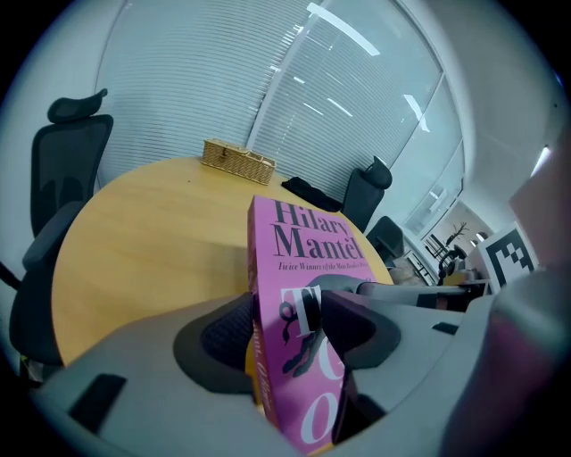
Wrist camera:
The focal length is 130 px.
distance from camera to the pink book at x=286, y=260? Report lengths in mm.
92 mm
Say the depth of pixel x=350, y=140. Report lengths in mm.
742 mm
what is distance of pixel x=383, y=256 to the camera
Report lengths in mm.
1058 mm
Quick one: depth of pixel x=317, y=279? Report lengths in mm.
97 mm
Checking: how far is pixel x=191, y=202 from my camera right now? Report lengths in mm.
290 mm
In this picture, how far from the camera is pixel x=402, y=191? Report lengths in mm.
1193 mm
